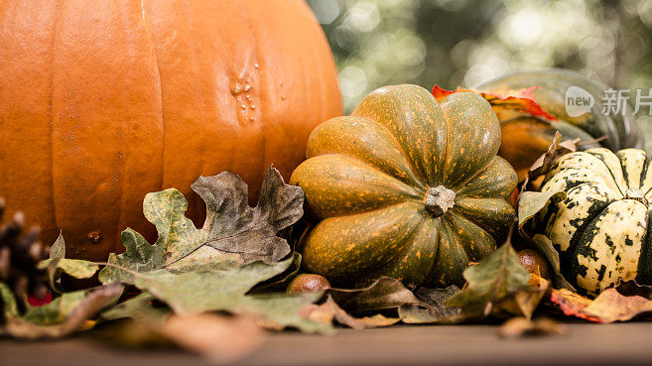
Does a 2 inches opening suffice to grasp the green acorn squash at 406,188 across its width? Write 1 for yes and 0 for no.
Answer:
0
